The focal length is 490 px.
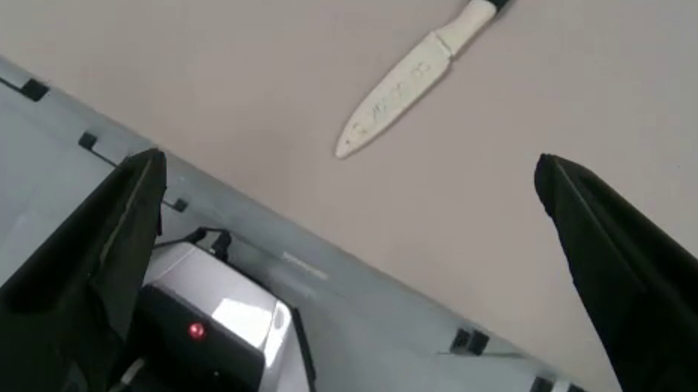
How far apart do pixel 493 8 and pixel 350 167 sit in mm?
150

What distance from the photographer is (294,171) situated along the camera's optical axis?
1.061 feet

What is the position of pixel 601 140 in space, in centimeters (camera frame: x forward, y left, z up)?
(32.7, -16.2, 3.6)

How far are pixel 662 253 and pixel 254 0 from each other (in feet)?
1.109

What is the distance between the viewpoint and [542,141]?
32.7cm

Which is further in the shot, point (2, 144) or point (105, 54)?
point (2, 144)

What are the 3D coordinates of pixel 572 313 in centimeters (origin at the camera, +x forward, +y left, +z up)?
(29.7, -12.9, -6.8)

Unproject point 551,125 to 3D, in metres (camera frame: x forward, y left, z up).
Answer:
(0.330, -0.132, 0.047)

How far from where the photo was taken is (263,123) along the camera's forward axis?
1.093 feet

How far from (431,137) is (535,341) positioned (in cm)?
13.8

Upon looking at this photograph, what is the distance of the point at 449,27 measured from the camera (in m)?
0.346

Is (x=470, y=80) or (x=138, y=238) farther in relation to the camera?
(x=470, y=80)

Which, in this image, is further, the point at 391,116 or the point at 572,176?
the point at 391,116

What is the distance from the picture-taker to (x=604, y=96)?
0.336 metres

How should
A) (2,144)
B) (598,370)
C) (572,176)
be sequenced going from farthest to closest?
(2,144), (598,370), (572,176)

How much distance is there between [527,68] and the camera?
1.124 feet

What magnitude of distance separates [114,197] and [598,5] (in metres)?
0.369

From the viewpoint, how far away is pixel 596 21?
13.89 inches

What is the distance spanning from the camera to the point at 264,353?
93.4 centimetres

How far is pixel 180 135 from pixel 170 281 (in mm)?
701

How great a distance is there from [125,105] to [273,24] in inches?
4.81

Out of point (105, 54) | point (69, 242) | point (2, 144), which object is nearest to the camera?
point (69, 242)

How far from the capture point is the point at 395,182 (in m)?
0.321
